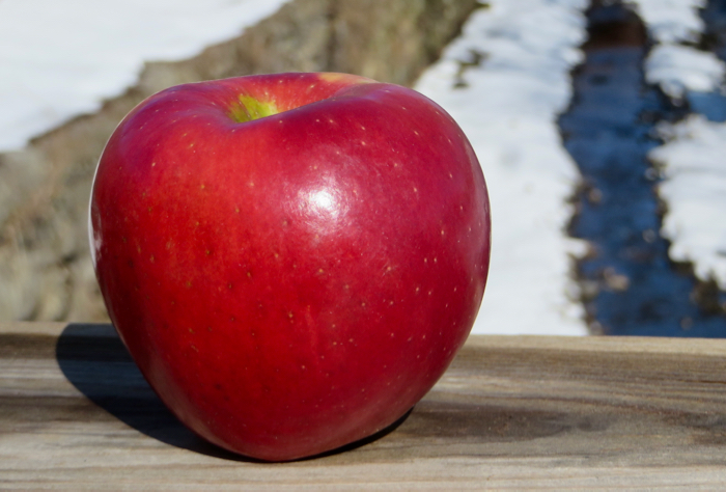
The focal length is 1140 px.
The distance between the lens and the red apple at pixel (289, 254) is 9 inches.
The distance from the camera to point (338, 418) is 9 inches.
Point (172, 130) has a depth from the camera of 9 inches.
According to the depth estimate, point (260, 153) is 9 inches from the camera.
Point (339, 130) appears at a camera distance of 9 inches.
